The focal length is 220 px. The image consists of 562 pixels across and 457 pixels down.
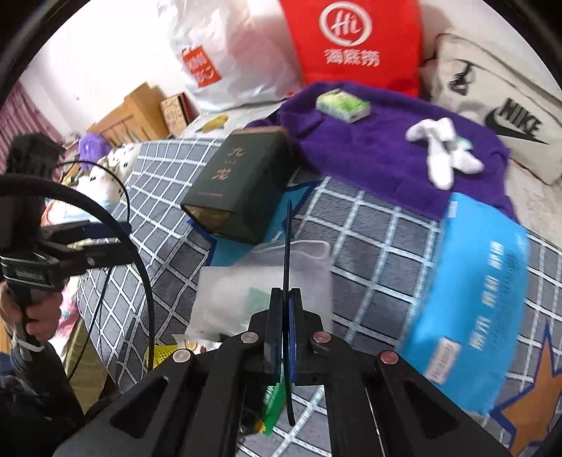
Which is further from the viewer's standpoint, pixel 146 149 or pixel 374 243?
pixel 146 149

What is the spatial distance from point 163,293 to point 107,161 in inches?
59.21

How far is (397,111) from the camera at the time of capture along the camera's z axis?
0.906 ft

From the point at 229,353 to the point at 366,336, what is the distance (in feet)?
0.426

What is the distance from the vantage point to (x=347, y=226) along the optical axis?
0.680 ft

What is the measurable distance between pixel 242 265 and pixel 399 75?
0.364 m

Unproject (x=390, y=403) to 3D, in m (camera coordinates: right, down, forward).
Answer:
(0.032, 0.049, 0.045)

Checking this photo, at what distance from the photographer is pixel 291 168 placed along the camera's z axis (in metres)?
0.246

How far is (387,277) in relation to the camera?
0.577ft

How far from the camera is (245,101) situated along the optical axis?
37.5 cm

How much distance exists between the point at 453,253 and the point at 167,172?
425 mm

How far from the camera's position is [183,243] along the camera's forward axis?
240 mm

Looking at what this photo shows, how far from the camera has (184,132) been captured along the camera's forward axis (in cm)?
43.0

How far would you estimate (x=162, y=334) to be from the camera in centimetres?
19.3

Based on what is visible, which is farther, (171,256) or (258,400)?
(171,256)

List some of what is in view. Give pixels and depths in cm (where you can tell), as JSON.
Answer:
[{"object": "blue box", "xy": [470, 299]}, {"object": "thin black strap", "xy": [288, 253]}, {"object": "green tissue pack", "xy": [342, 104], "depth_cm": 27.5}, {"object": "purple towel", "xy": [368, 148], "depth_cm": 24.2}]

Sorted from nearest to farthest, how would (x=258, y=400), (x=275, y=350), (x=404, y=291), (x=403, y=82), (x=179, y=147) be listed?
(x=275, y=350), (x=258, y=400), (x=404, y=291), (x=403, y=82), (x=179, y=147)

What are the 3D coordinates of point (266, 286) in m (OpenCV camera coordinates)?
(-0.015, 0.035, 0.160)
